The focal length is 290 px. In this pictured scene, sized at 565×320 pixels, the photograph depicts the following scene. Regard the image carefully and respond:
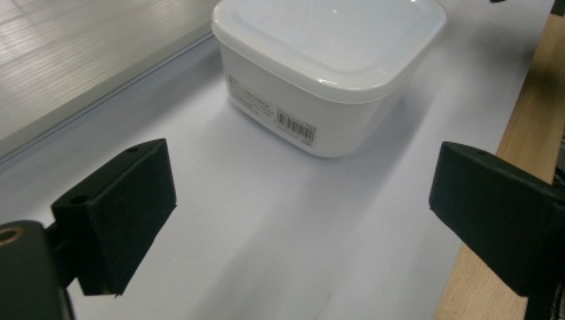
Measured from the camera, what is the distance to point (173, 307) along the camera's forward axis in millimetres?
131

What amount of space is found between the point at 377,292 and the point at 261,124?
11.6cm

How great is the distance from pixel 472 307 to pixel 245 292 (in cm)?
11.6

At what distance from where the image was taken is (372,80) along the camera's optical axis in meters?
0.134

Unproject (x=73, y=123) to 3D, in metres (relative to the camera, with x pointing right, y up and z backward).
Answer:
(-0.139, 0.025, -0.192)

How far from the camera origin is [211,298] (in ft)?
0.440

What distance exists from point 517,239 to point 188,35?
0.245 m

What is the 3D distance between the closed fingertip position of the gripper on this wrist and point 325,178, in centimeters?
6.9

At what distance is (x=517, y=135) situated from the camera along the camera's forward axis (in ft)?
0.739

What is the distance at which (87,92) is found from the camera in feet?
0.620

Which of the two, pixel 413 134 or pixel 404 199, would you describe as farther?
pixel 413 134

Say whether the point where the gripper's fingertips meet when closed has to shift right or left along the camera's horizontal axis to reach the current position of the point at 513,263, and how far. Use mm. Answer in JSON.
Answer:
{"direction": "right", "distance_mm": 43}

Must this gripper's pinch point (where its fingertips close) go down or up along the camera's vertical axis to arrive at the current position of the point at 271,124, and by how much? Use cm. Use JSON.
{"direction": "up", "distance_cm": 2.4}

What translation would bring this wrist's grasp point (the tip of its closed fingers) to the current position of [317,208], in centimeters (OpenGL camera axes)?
(1.0, -2.6, -5.3)

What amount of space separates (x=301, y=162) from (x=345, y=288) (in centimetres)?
7.8

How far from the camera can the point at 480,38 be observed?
28.5 centimetres

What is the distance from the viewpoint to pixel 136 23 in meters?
0.239

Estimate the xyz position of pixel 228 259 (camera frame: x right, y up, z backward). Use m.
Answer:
(-0.027, -0.050, -0.145)

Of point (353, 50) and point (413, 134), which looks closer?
point (353, 50)

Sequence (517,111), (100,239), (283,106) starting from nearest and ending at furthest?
1. (100,239)
2. (283,106)
3. (517,111)

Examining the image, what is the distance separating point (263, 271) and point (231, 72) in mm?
112

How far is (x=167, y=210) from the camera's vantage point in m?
0.091

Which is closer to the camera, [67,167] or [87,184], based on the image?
[87,184]

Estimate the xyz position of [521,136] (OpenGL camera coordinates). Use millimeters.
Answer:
(187, 19, -225)

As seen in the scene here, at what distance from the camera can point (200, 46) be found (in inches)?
9.90

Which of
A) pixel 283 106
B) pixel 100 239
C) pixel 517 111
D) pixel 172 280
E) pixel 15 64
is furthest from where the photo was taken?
pixel 517 111

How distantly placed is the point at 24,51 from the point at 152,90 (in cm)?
9.5
